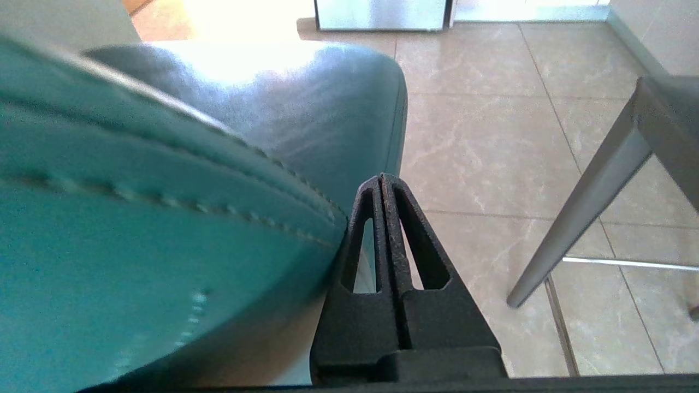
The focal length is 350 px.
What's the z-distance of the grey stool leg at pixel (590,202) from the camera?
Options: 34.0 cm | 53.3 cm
53.3 cm
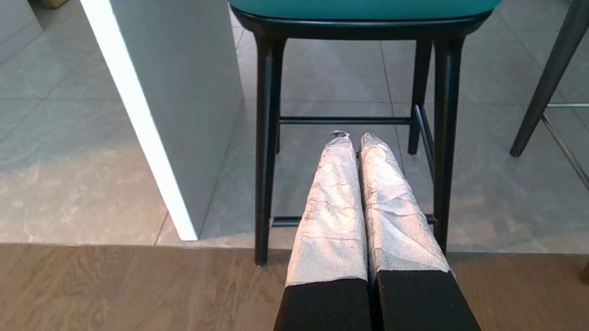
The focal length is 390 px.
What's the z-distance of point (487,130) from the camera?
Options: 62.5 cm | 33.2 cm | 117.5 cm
117.5 cm
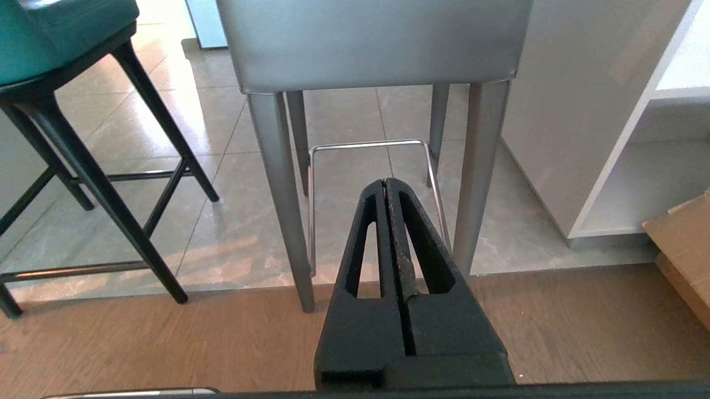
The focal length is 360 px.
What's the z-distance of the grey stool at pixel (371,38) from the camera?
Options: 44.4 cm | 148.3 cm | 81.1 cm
44.4 cm
